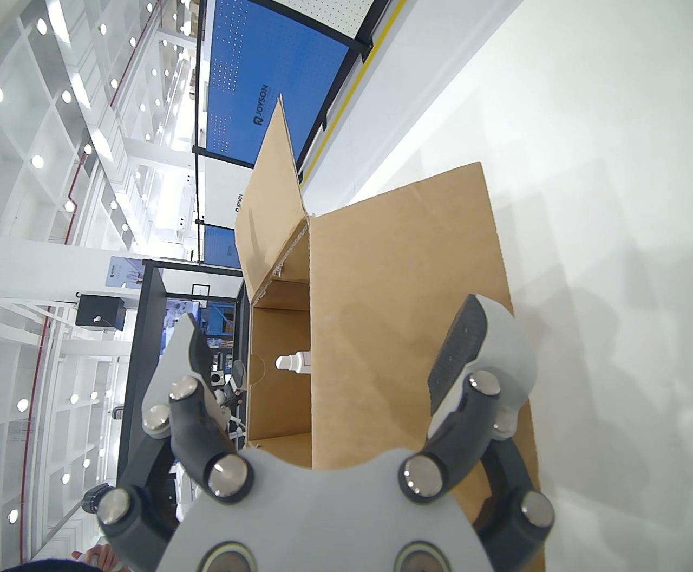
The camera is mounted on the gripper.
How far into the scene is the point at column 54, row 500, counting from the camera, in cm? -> 363.7
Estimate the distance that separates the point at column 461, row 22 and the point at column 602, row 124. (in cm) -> 146.8
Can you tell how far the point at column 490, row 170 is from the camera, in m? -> 0.234
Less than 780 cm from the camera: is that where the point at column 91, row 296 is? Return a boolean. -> True
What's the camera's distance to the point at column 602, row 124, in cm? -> 15.5
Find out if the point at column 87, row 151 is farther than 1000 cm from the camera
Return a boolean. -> False
